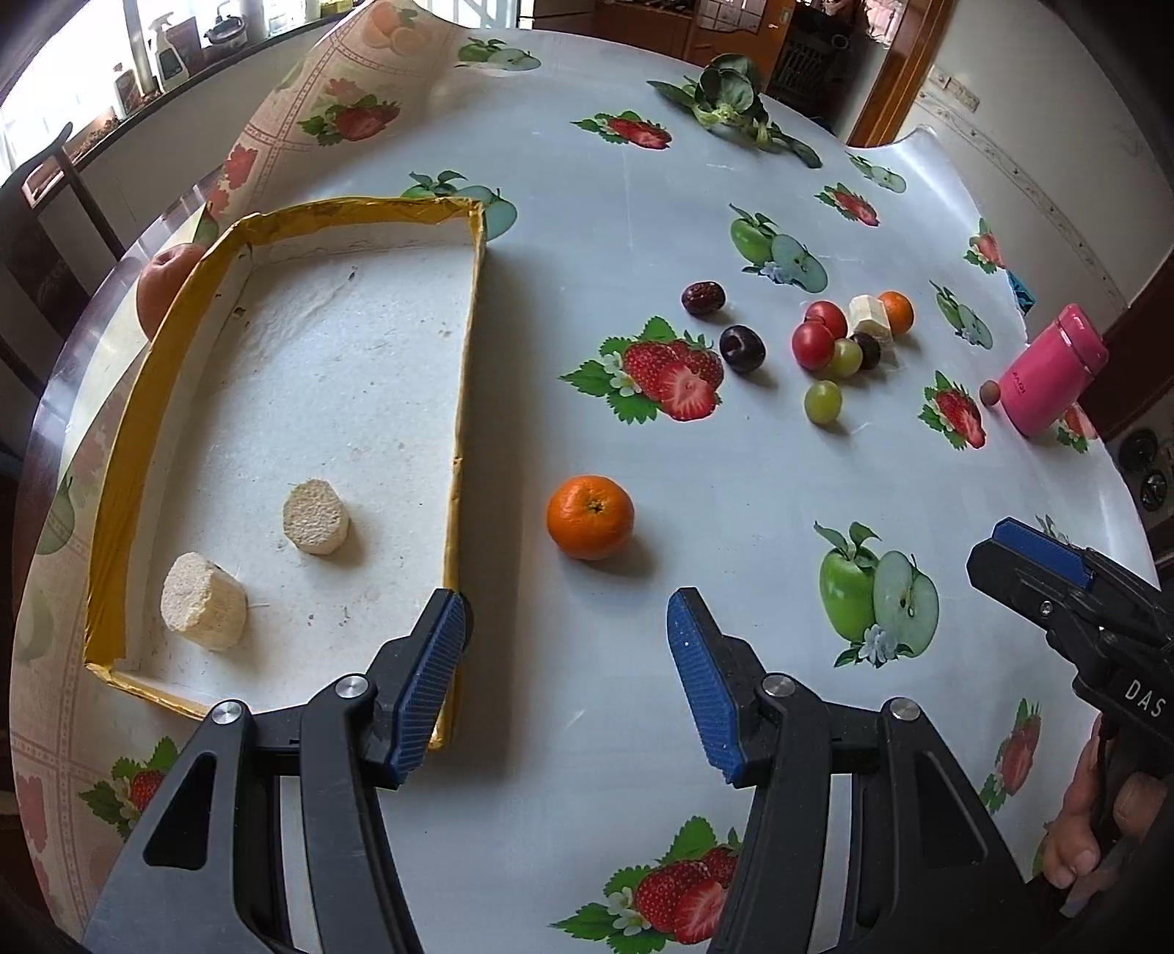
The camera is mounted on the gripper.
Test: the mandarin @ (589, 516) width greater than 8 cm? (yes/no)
No.

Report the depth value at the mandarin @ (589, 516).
The mandarin @ (589, 516) lies at roughly 17.6 cm from the camera.

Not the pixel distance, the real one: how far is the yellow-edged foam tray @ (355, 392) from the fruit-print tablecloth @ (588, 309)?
The straight-line distance between the yellow-edged foam tray @ (355, 392) and the fruit-print tablecloth @ (588, 309) is 14.3 cm.

